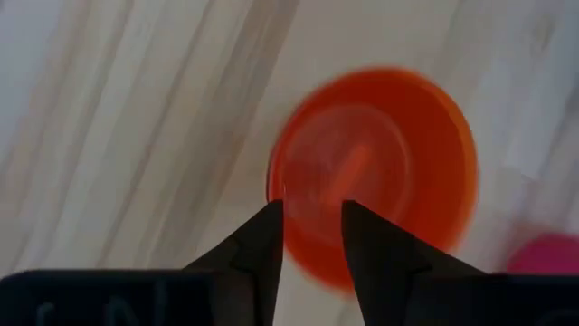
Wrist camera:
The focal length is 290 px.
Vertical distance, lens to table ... 19.1 centimeters
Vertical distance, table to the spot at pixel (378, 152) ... 1.9 centimeters
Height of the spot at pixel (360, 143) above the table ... 1.7 centimeters
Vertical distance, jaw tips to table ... 8.9 centimeters
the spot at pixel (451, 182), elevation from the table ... 5.3 centimeters
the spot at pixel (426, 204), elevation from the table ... 4.1 centimeters
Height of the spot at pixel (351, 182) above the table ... 1.8 centimeters
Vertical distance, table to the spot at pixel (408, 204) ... 3.0 centimeters
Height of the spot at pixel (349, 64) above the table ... 0.0 centimeters
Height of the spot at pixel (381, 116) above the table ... 2.3 centimeters
